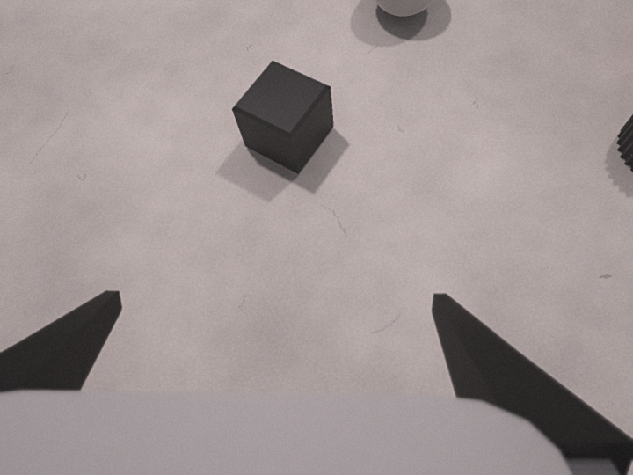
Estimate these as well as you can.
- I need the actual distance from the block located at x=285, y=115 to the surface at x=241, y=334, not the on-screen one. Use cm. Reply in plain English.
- The vector from the block located at x=285, y=115 to the surface at x=241, y=334 has a length of 8.0 centimetres.
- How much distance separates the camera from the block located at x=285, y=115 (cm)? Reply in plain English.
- Looking through the camera, the block located at x=285, y=115 is about 18.2 centimetres away.
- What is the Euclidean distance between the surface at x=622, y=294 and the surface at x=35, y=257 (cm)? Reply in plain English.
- The distance of the surface at x=622, y=294 from the surface at x=35, y=257 is about 21.8 centimetres.
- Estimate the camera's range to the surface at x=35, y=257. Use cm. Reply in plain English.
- The picture puts the surface at x=35, y=257 at a depth of 19.7 centimetres.
